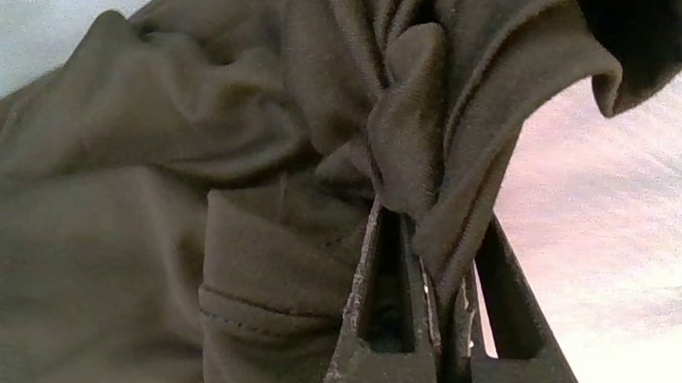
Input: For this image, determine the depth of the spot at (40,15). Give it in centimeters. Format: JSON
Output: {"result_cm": 21.5}
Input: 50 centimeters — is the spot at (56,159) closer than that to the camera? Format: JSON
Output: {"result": true}
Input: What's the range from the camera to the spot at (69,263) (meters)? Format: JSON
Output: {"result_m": 0.210}
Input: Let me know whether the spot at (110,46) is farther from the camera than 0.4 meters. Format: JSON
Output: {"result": false}
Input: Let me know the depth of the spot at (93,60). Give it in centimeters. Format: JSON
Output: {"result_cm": 19.9}
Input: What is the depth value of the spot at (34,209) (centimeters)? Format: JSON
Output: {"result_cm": 20.8}
